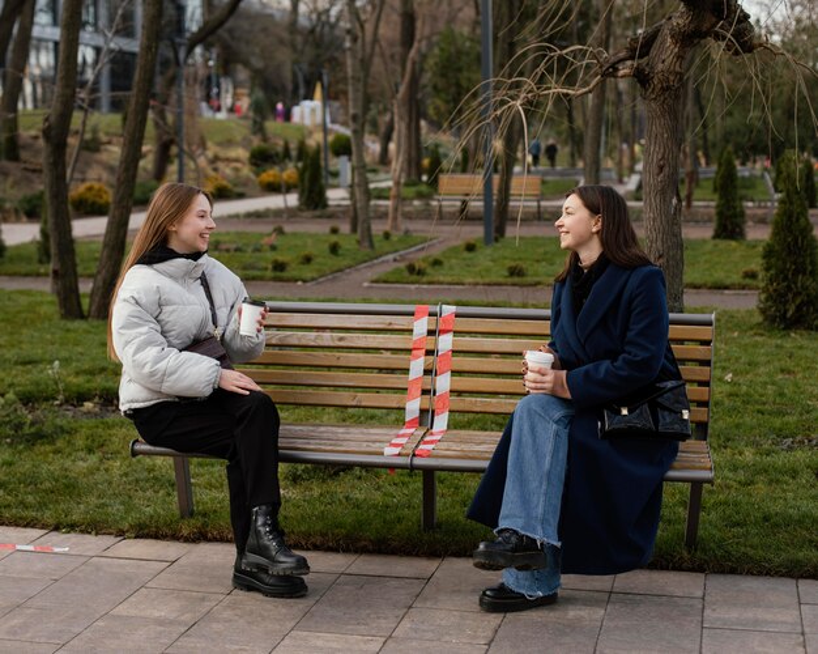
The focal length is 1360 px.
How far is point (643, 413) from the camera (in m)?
4.652
